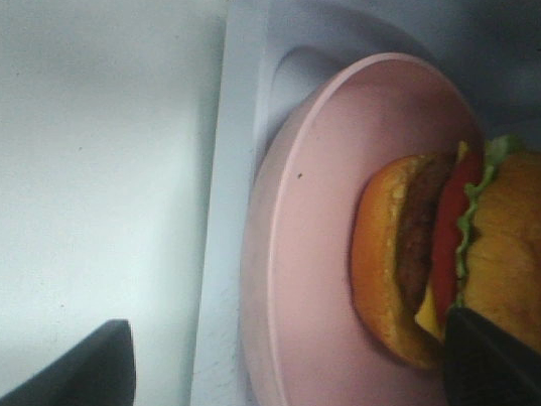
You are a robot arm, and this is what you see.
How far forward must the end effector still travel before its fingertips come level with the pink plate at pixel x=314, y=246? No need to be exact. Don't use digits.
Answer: One hundred eleven millimetres
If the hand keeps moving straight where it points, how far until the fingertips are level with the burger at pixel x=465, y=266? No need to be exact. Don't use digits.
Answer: Eighty-two millimetres
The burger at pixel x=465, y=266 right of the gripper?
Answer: Yep
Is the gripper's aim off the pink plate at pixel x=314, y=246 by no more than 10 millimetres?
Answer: Nope
